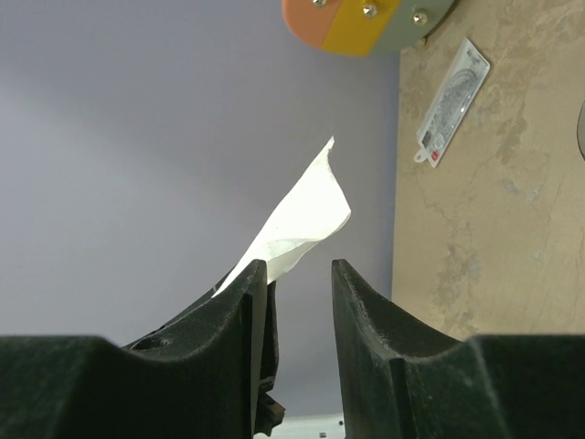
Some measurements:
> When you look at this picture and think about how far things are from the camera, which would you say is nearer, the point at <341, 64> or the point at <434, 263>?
The point at <434, 263>.
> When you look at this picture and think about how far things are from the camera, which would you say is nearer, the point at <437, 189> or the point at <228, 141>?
The point at <437, 189>.
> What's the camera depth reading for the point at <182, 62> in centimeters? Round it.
69 cm.
